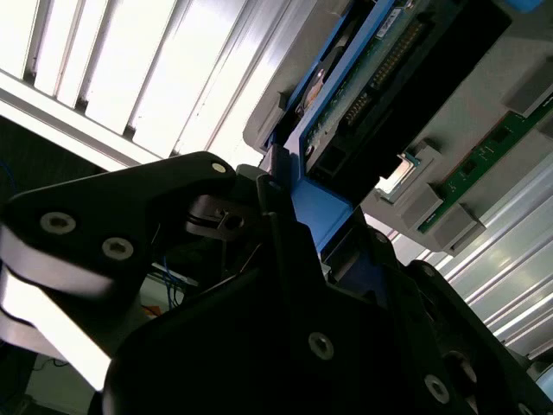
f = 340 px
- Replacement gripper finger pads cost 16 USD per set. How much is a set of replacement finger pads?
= A set costs 16 USD.
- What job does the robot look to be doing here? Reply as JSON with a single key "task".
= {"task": "handling a part at a circuit board fixture"}
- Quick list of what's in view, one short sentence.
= A black gripper with metal screws, a blue part, green circuit boards, a grey fixture, ridged metallic surfaces and some thin cables are in view.
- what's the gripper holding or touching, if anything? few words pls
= Seemingly a blue part
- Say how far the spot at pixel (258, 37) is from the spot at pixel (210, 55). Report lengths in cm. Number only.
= 4
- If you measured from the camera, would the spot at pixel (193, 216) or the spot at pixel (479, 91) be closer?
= spot at pixel (193, 216)
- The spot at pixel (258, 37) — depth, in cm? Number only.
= 23
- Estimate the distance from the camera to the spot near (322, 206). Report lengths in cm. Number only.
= 12
